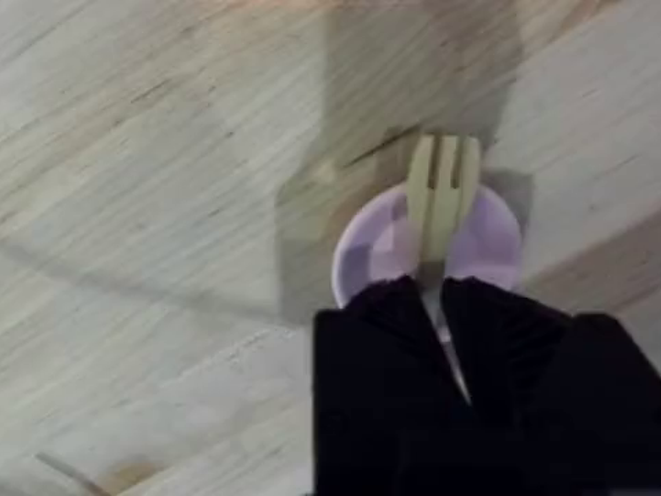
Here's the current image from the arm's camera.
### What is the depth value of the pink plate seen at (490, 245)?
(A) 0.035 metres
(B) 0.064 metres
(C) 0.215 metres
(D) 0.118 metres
(C) 0.215 metres

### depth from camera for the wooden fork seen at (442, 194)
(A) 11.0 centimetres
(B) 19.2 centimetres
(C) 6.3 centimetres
(B) 19.2 centimetres

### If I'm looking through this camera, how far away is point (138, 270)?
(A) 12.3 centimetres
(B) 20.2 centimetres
(B) 20.2 centimetres

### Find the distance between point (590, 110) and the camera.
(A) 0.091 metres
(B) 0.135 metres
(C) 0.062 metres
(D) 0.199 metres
(D) 0.199 metres

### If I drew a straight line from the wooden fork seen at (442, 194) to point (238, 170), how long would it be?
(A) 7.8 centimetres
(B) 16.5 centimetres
(A) 7.8 centimetres

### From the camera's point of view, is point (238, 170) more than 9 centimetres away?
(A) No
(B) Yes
(B) Yes

